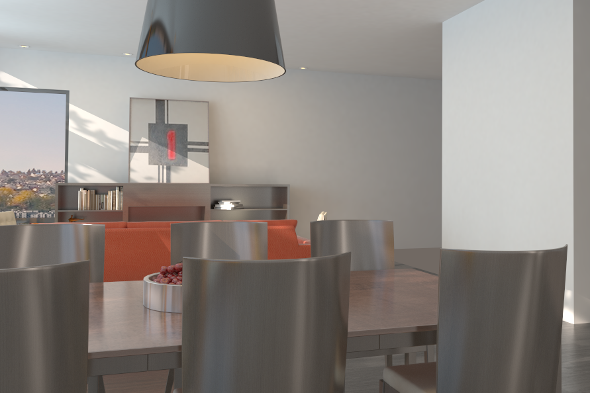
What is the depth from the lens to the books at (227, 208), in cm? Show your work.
Opposite edges: (213, 208), (242, 207)
Real size parallel to the image plane ≈ 45.6 cm
Size in the image = √((242 − 213)² + (208 − 207)²) = 29 px
Focal length ≈ 590 px
Depth = focal length × real size / size in the image = 590 × 45.6 / 29 = 927.7 cm
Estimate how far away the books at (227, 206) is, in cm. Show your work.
Opposite edges: (214, 206), (242, 206)
Real size parallel to the image plane ≈ 44.3 cm
Size in the image = 242 − 214 = 28 px
Depth = focal length × real size / size in the image = 590 × 44.3 / 28 = 933.5 cm
